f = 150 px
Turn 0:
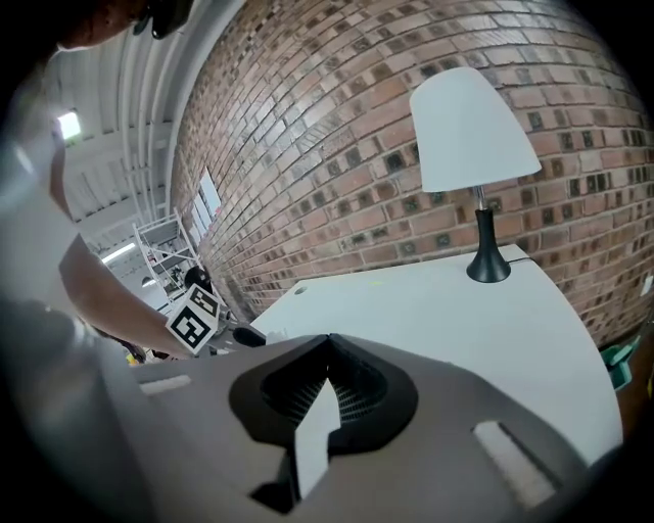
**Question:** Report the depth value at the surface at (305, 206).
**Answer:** 536 millimeters

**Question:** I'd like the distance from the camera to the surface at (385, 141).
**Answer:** 321 millimeters

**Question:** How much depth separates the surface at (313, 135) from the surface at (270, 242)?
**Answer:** 335 millimeters

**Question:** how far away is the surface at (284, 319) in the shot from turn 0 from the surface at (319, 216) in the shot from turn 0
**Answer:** 360 millimeters

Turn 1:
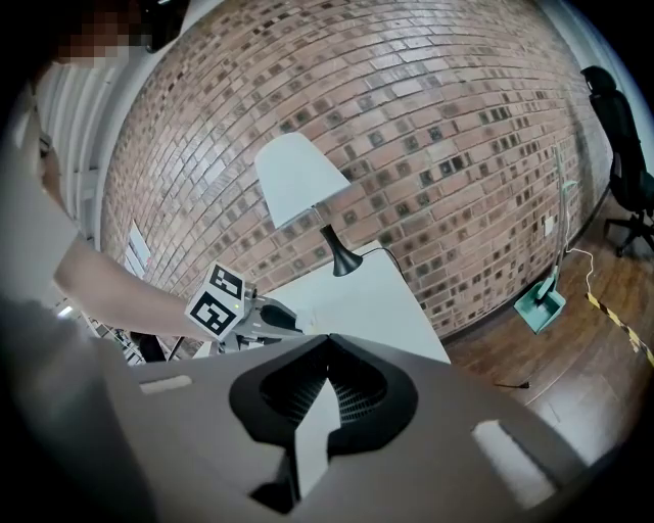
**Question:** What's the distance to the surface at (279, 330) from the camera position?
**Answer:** 227 millimeters

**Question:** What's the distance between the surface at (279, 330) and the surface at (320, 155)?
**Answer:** 344 millimeters

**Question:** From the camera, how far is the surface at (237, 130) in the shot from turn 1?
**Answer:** 397 millimeters

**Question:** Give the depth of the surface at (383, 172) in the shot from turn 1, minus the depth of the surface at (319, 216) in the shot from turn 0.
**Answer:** -107 millimeters

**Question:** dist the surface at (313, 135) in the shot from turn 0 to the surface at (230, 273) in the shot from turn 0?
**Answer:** 1297 millimeters

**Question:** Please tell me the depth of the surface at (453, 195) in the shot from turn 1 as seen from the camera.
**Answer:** 406 millimeters

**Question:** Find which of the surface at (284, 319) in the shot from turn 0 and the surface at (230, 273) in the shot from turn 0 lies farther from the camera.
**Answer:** the surface at (230, 273) in the shot from turn 0

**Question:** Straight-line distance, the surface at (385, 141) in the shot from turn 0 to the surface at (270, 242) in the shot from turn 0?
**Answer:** 636 millimeters

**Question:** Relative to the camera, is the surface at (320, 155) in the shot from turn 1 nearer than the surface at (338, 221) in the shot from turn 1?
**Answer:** yes

